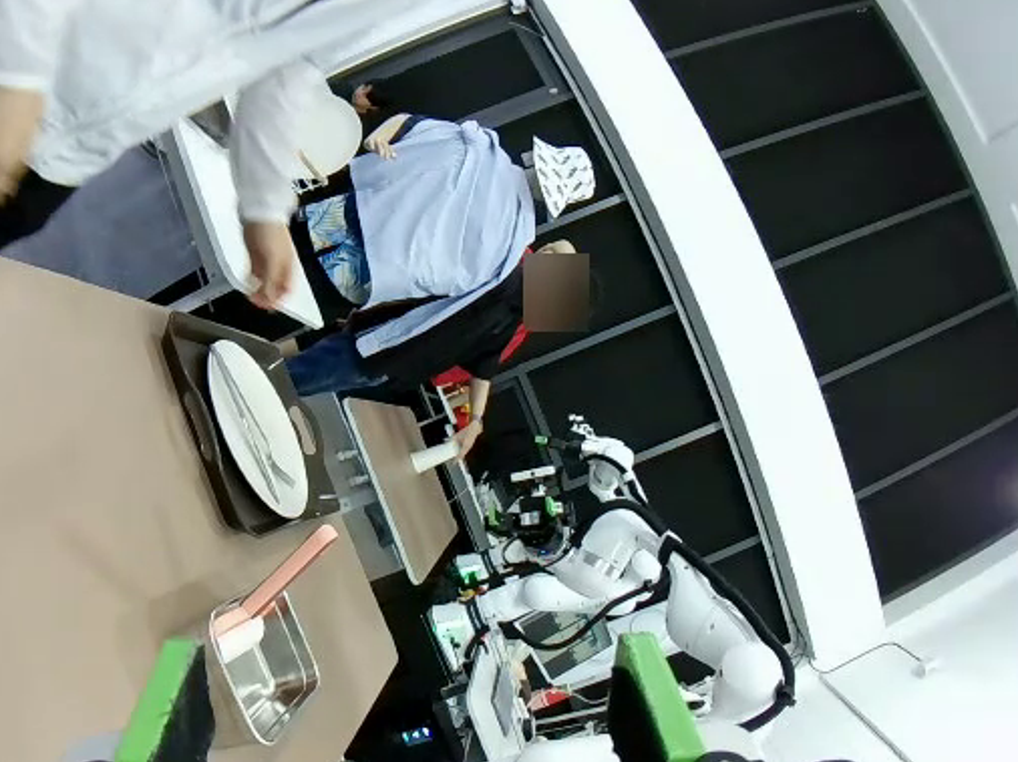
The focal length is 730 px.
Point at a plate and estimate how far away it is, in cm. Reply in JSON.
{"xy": [232, 362], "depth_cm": 95.9}
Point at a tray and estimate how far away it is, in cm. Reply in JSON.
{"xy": [188, 336], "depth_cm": 87.4}
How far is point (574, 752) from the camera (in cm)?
94.1
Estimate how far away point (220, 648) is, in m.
0.566
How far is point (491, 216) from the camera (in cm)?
194.5
